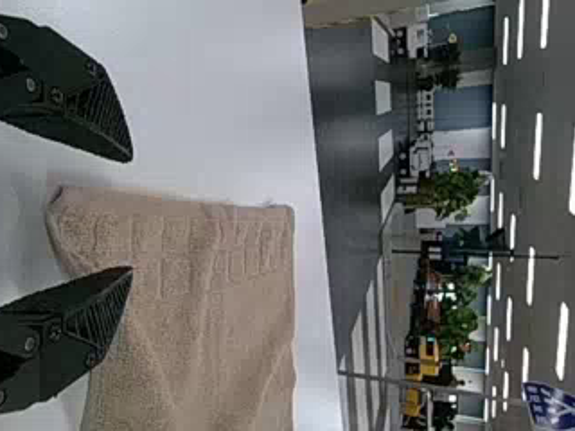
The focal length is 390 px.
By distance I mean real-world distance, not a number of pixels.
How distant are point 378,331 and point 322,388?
559.5 cm

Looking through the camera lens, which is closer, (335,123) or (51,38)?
(51,38)

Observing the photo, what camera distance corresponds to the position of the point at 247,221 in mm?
379

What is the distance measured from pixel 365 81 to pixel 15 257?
18.527ft

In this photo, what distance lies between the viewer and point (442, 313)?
8310mm

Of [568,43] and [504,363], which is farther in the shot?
[504,363]

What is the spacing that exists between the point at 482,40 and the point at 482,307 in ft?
19.080

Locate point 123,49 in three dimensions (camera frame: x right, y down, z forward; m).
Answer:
(-0.107, -0.108, 0.247)

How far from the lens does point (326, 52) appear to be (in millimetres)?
3539

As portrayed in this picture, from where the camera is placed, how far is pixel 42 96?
0.473 ft

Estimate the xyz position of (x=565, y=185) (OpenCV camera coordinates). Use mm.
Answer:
(3946, -422, 5674)

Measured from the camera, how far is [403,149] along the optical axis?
845.2cm

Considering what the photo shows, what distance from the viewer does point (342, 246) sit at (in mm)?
4005

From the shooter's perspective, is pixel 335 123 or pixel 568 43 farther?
pixel 568 43

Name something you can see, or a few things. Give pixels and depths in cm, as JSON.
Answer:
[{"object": "towel", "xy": [193, 268], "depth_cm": 30.4}]

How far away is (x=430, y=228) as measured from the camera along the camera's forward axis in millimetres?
8711

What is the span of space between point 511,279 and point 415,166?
301.1cm

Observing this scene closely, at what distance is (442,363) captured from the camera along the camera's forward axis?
7829 millimetres
